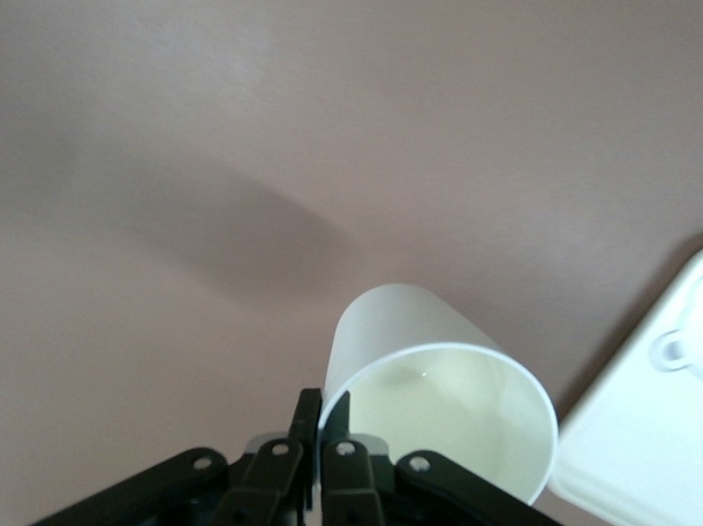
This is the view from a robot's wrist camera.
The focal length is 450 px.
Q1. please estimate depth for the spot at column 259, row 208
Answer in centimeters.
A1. 29.2 cm

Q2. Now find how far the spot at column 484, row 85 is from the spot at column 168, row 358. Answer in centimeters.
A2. 28.0 cm

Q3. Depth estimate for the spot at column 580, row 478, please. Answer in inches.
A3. 13.1 in

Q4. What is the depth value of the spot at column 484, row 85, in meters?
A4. 0.275 m

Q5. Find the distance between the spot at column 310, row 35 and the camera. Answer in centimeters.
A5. 26.8 cm

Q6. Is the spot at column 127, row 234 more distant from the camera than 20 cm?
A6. Yes

